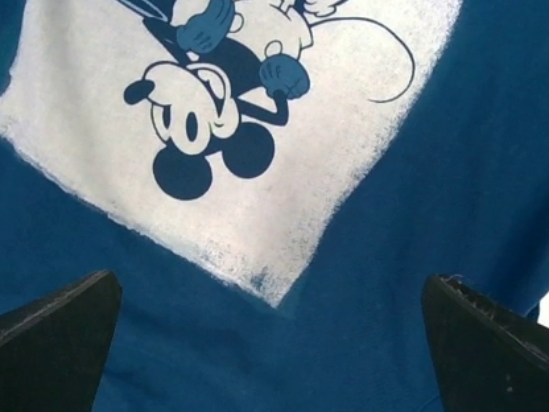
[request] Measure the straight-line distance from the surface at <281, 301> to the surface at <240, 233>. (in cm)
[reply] 4.0 centimeters
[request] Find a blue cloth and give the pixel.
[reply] <531, 60>
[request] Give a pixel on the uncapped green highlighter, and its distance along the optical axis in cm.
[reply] I can't answer that: there isn't an uncapped green highlighter in the photo.
